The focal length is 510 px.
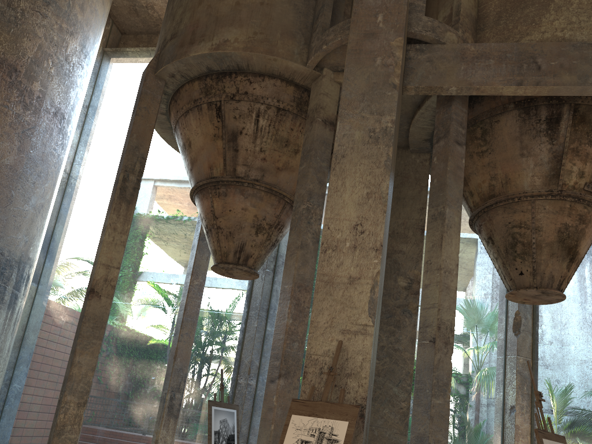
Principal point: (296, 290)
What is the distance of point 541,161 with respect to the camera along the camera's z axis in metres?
7.02

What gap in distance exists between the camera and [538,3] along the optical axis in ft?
22.0

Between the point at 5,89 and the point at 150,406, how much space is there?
3056 cm

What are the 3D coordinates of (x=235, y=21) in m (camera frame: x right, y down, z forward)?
(-0.89, -3.95, 7.45)

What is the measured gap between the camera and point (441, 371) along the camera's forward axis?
6059mm

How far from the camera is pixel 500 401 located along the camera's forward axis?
37.1 m

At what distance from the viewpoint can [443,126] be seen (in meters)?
6.99

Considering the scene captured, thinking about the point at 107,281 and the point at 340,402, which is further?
the point at 107,281

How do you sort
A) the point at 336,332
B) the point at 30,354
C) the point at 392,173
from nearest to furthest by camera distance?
1. the point at 336,332
2. the point at 392,173
3. the point at 30,354

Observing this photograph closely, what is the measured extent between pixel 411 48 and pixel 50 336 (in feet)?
110

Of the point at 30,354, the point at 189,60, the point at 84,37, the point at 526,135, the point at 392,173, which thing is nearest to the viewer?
the point at 392,173

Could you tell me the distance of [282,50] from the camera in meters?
7.34

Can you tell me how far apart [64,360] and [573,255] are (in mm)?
33910

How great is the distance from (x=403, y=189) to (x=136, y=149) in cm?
453

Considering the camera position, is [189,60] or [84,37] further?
[84,37]

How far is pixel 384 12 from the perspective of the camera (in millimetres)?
5860

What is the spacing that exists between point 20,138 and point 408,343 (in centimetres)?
750

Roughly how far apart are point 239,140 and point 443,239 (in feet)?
11.6

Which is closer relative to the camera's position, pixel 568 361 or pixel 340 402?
pixel 340 402

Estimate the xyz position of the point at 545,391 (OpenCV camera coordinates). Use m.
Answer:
(21.73, 8.74, 44.25)

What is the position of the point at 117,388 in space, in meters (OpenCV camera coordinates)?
(-13.31, 7.32, 37.91)

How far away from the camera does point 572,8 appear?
6.53 metres

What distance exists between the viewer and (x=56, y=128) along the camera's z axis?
976 cm
